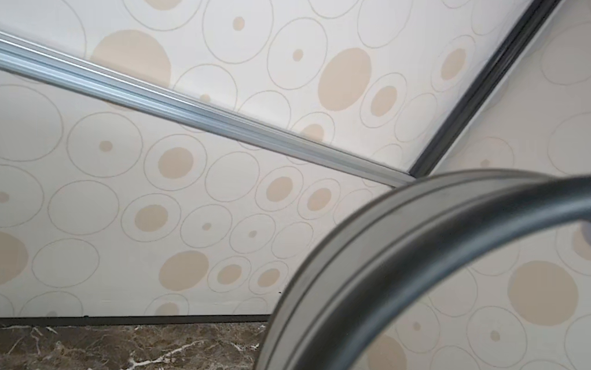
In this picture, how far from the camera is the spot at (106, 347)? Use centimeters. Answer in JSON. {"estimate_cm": 63.9}
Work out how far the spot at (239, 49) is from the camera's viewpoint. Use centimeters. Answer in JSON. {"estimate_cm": 56.0}
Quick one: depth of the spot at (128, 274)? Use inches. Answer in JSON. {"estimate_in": 27.4}
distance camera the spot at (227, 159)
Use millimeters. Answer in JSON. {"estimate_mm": 662}
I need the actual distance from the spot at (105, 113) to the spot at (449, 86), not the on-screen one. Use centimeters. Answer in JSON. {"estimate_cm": 64.9}
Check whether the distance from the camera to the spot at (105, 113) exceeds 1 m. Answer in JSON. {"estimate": false}
